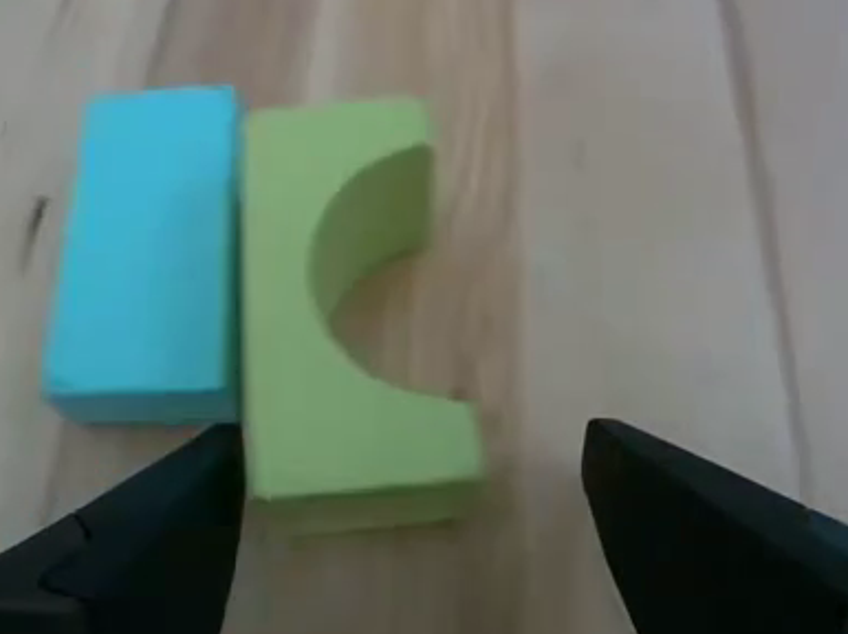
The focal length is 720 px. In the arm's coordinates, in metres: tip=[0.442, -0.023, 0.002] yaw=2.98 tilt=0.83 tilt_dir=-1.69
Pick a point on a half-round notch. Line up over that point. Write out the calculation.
Half-round notch: at (346, 302)
Where the gripper would land: (414, 456)
Error right in the picture: about -0.011 m
Error up in the picture: about 0.030 m
Picture right, in the arm's axes = (cos(yaw), sin(yaw)) = (cos(2.98), sin(2.98)) = (-0.987, 0.161)
Picture up, in the arm's axes = (-sin(yaw), cos(yaw)) = (-0.161, -0.987)
Move = error right * picture right + error up * picture up = -0.011 * (-0.987, 0.161) + 0.030 * (-0.161, -0.987) = (0.006, -0.031) m
Target = tip + move = (0.442, -0.023) + (0.006, -0.031) = (0.448, -0.054) m
Length of the move = sqrt(0.006^2 + (-0.031)^2) = 0.032 m
Lined up to begin with (within 0.02 m)? 0.032 >= 0.02, so no
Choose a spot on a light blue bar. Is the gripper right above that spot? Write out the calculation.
Light blue bar: at (148, 256)
Where the gripper would land: (414, 456)
Error right in the picture: about -0.041 m
Error up in the picture: about 0.031 m
Picture right, in the arm's axes = (cos(yaw), sin(yaw)) = (cos(2.98), sin(2.98)) = (-0.987, 0.161)
Picture up, in the arm's axes = (-sin(yaw), cos(yaw)) = (-0.161, -0.987)
Move = error right * picture right + error up * picture up = -0.041 * (-0.987, 0.161) + 0.031 * (-0.161, -0.987) = (0.035, -0.037) m
Target = tip + move = (0.442, -0.023) + (0.035, -0.037) = (0.477, -0.060) m
Length of the move = sqrt(0.035^2 + (-0.037)^2) = 0.051 m
Lined up (within 0.02 m)? 0.051 >= 0.02, so no
